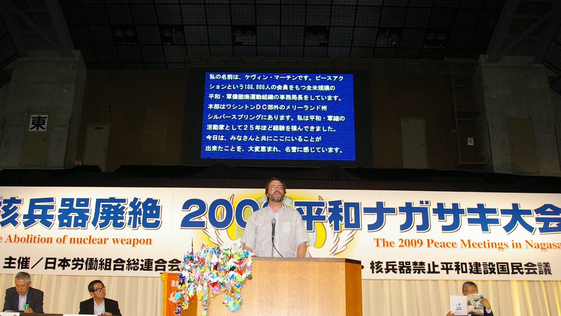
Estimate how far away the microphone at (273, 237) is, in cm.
340.8
